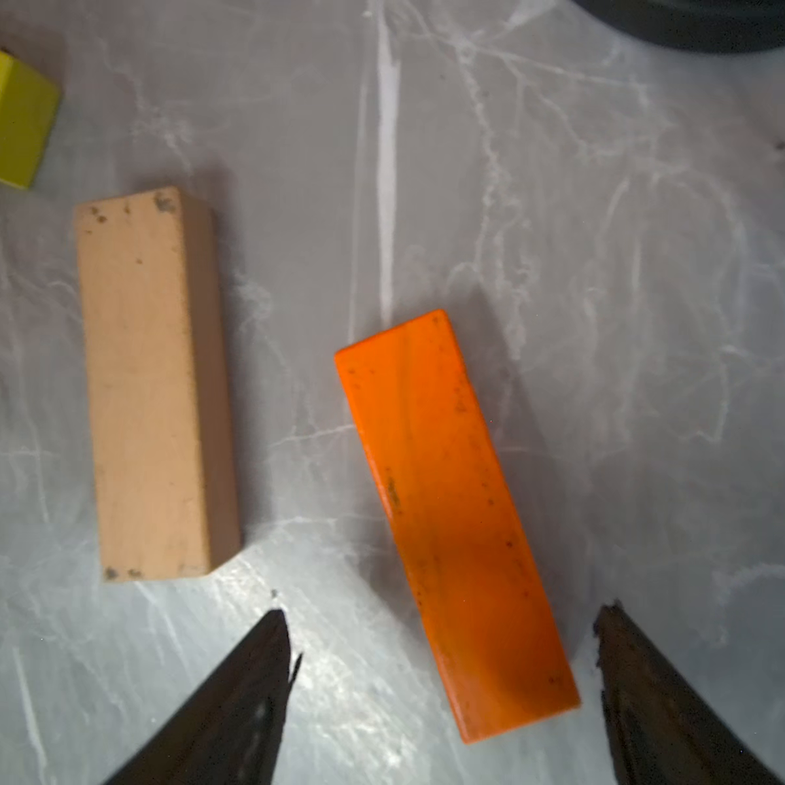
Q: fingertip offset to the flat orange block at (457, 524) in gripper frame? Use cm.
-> right by 0.2 cm, up by 1.4 cm and forward by 1.6 cm
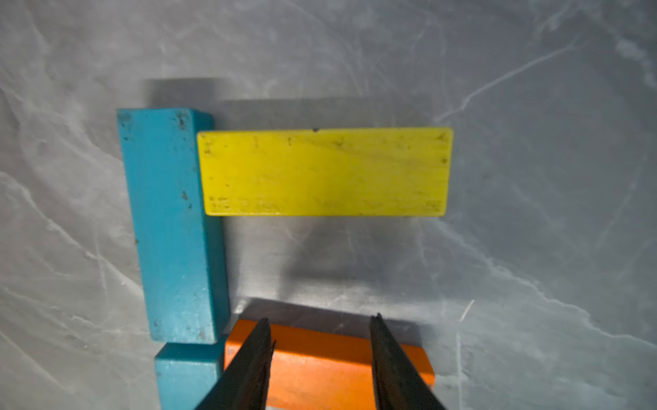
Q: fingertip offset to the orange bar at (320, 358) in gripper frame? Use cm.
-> left by 0.1 cm, down by 1.3 cm and back by 0.2 cm
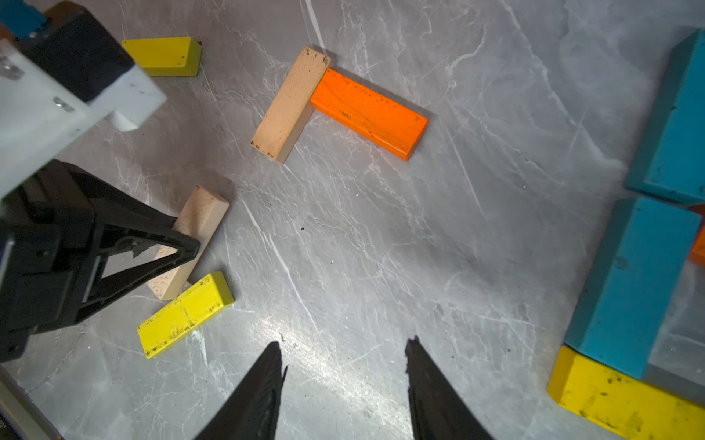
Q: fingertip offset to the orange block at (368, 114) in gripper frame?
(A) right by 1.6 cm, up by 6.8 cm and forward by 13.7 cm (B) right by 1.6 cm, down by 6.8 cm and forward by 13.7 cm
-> (A)
